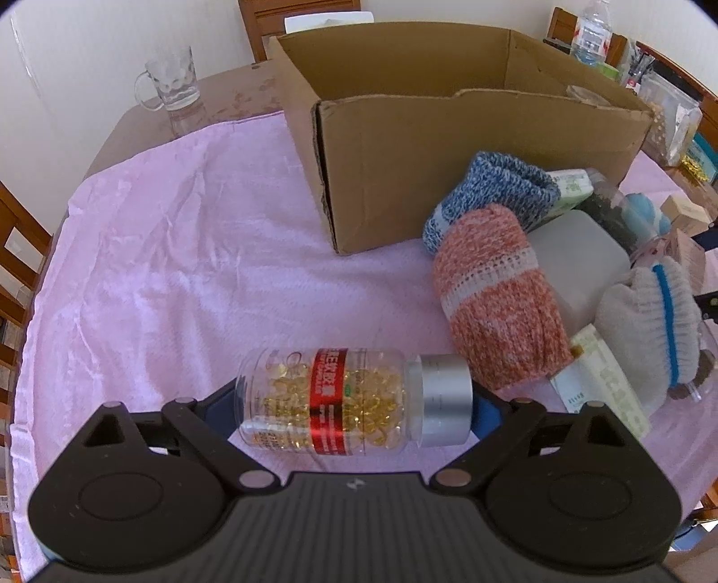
- For this image, is the pink cloth at (180, 251) less than 9 centimeters away from the camera? Answer yes or no.
= No.
- If I'm looking through this camera, how far away is the capsule bottle at (355, 399)? In cm, please.
= 11.6
- How far back from the lens is the spot at pixel (537, 130)? In cm, please.
= 15.7
- How much farther from the viewer is the spot at pixel (194, 96) than the spot at pixel (588, 356)? In cm, please.
= 29.7
- which one closer to camera, the spot at pixel (514, 367) or the spot at pixel (126, 375)?
= spot at pixel (514, 367)
- Tell me which of the spot at pixel (138, 348) and the spot at pixel (97, 116) sits nearer to the lens.
= spot at pixel (138, 348)
